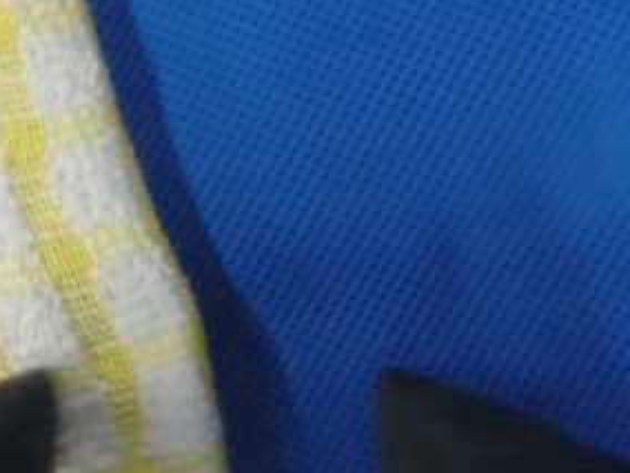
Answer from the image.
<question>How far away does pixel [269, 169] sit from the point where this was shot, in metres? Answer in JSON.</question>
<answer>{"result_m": 0.169}</answer>
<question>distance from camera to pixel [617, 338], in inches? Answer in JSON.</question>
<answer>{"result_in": 6.5}</answer>
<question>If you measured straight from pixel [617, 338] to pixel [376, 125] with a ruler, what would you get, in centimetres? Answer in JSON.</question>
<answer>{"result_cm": 3.7}</answer>
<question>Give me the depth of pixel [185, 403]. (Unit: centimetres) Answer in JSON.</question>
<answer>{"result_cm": 16.1}</answer>
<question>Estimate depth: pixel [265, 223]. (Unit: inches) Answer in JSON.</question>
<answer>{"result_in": 6.7}</answer>
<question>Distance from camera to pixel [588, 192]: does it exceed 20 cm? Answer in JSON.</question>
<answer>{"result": false}</answer>
